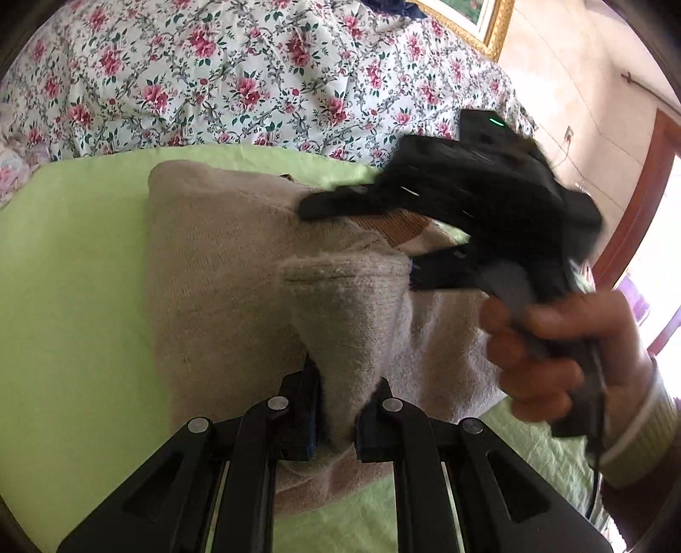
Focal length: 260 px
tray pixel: not in the image
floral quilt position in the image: 256,72
